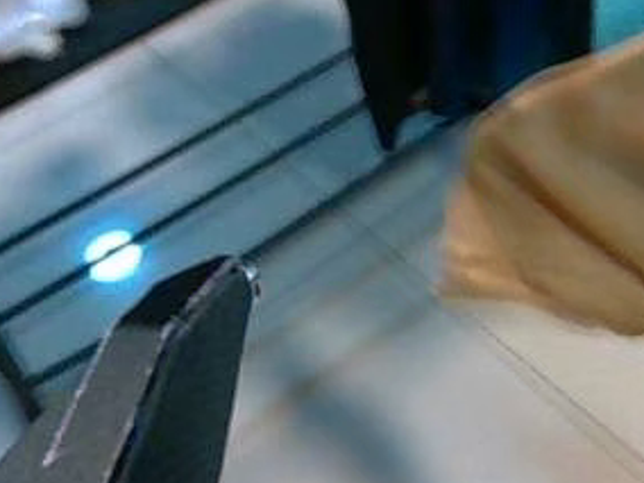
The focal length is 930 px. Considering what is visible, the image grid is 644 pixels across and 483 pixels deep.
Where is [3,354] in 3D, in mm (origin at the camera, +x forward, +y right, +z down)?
(1025, -326, 115)

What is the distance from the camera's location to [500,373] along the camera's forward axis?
1.031 metres

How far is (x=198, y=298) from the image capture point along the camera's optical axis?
0.094 m

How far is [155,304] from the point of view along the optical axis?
99 millimetres

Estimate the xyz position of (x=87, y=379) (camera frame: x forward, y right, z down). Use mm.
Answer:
(89, -21, 12)

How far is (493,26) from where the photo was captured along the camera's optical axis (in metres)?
0.993

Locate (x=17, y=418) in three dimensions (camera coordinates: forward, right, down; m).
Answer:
(1.086, -0.329, 0.191)

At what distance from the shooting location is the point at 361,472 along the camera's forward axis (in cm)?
98.3

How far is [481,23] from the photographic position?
99.7cm

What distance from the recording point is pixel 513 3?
38.42 inches

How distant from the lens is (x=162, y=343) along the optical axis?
0.089 meters

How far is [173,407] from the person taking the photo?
0.085m
